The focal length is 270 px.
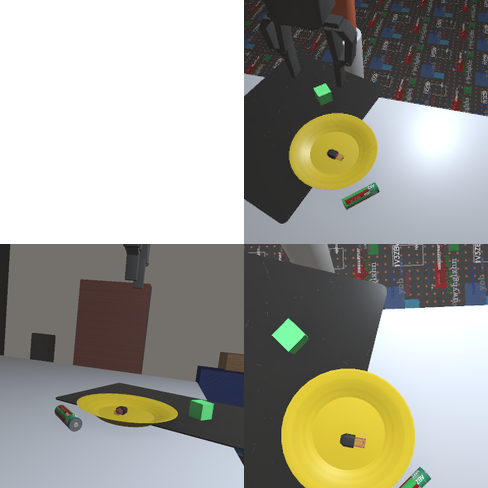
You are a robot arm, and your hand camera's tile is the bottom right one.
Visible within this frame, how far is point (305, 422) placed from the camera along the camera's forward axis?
373 millimetres

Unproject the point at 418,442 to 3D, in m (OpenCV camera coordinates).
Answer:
(0.075, 0.110, 0.384)

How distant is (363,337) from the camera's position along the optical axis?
390mm

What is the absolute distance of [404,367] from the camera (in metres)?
0.391

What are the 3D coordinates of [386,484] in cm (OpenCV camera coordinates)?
(2.7, 16.0, 36.0)

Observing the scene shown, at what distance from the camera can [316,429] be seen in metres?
0.378

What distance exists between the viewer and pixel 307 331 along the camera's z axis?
39.0 centimetres

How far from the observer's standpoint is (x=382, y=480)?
1.191 feet

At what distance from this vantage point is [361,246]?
111.6 centimetres

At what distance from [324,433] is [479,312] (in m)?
0.280

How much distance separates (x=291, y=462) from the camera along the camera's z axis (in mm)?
360

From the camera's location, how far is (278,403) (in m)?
0.383

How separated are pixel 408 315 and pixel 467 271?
85.3 centimetres

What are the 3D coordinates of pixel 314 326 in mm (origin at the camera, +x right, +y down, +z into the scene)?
(-76, -57, 391)
